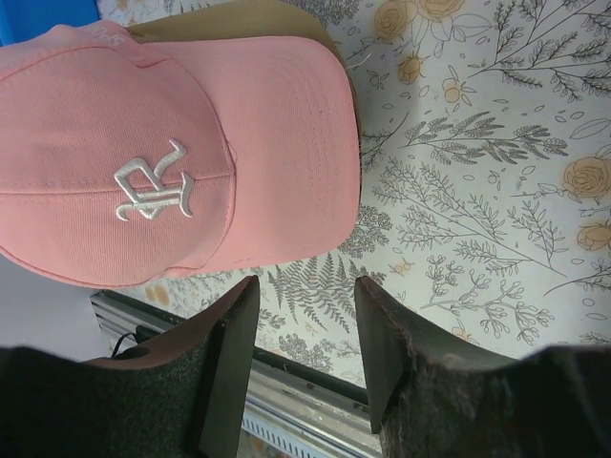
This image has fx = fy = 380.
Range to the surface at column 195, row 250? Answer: Its depth is about 25.4 centimetres.
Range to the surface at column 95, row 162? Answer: Its depth is about 18.6 centimetres.
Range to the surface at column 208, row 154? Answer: Its depth is about 21.6 centimetres.
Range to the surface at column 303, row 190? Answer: Its depth is about 23.0 centimetres.
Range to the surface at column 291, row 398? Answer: Its depth is about 49.9 centimetres.
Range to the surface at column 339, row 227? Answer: Its depth is about 24.7 centimetres.
